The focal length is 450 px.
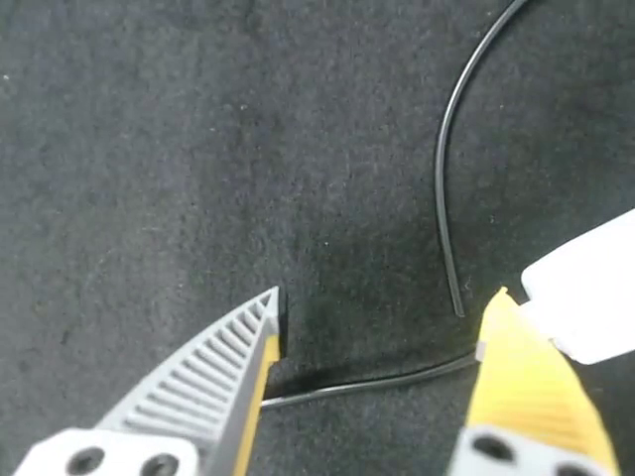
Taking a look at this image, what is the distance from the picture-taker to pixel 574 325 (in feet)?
0.405

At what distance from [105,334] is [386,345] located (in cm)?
9.3

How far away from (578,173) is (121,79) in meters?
0.143

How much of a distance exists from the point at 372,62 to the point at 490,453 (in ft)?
0.352

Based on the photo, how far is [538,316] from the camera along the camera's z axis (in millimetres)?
130

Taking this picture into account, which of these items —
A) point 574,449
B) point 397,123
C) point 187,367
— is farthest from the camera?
point 397,123

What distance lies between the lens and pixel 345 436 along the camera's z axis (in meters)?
0.150

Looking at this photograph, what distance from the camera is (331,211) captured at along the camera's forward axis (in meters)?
0.142

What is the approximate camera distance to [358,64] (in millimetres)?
136

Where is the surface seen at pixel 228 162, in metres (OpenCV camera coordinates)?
(-0.025, -0.022, 0.142)

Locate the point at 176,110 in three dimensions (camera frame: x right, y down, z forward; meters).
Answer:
(-0.041, -0.038, 0.141)

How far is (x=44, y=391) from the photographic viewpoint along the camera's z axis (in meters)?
0.155

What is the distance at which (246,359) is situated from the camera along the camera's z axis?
98 mm

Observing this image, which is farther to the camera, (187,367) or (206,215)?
(206,215)

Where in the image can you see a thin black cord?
(441, 178)

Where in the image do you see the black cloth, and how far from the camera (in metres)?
(197, 148), 0.142 metres

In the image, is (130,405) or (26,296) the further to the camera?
(26,296)

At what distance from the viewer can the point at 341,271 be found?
5.66 inches

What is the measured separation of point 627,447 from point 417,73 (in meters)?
0.138
